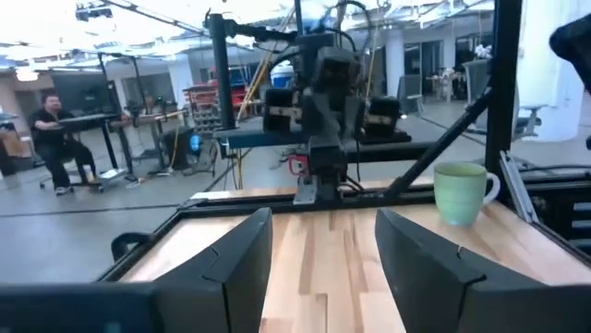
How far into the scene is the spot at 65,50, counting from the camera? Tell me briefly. The estimated depth of the spot at 65,50 from the camera is 3.820 meters.
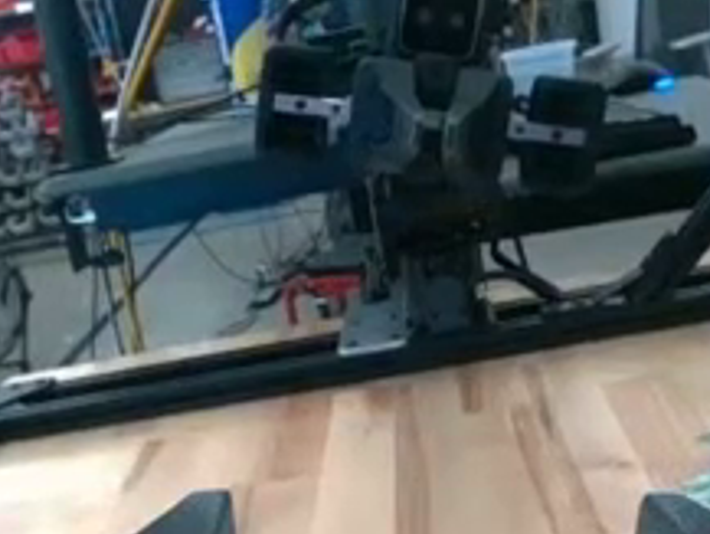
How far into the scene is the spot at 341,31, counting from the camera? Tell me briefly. The estimated depth of the spot at 341,31 from the camera is 0.613 meters.
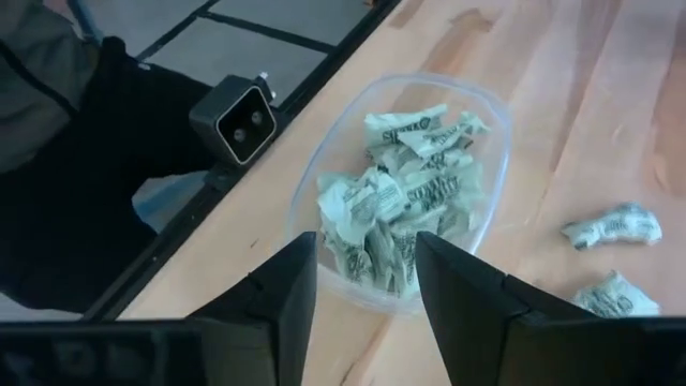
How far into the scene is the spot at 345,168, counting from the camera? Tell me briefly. The estimated depth of the spot at 345,168 from the camera is 0.247 meters.
